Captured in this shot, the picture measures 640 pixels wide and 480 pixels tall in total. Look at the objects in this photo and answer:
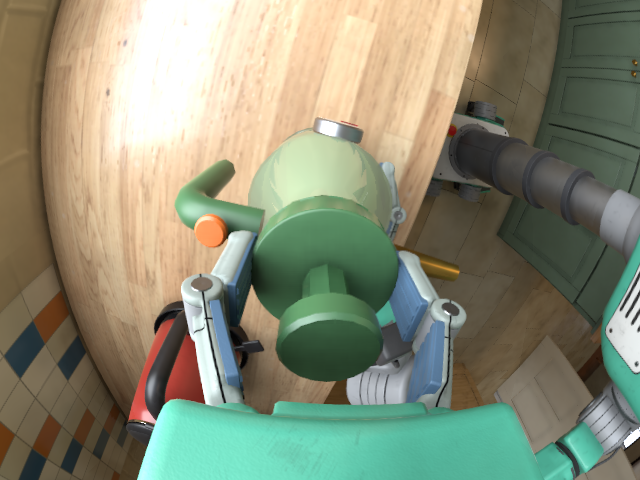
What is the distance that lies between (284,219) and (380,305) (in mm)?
63

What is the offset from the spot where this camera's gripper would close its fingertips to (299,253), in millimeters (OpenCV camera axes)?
(-11, -9, -12)

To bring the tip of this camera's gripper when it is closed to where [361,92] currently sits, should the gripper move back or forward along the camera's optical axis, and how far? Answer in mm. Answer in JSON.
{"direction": "forward", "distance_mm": 148}

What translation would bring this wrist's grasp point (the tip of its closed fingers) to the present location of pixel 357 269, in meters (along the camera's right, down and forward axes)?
(0.014, -0.002, -0.008)

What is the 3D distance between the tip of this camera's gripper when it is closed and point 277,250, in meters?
0.026

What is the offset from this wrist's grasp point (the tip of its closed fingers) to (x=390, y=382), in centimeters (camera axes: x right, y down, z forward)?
(6.5, 12.0, 10.0)

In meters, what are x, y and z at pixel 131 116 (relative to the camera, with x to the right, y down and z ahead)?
(-0.246, -0.161, 0.268)

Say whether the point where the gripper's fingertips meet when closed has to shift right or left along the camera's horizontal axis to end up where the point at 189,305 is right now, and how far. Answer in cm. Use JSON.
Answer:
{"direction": "left", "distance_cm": 4.5}

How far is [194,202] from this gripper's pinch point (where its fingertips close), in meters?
0.081

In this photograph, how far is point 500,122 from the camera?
85.3 cm

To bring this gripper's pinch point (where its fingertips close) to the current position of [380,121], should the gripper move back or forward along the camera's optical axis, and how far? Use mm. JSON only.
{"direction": "forward", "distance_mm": 164}

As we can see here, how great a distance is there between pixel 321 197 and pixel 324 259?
27 millimetres

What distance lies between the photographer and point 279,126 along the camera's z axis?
0.290 m

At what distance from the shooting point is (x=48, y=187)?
296 millimetres

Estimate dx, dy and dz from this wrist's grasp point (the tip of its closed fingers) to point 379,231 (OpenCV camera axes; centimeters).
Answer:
(2.2, -1.8, -1.6)

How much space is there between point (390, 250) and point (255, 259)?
0.192 ft

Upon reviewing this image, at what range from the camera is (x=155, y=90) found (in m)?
0.257

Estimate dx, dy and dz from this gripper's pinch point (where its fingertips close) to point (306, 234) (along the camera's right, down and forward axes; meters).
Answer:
(-0.008, -0.017, -0.016)

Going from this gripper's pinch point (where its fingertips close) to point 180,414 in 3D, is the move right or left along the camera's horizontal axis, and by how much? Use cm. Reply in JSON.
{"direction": "left", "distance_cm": 2.5}

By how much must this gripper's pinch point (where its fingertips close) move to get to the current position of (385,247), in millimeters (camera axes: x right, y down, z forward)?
(26, -12, -13)
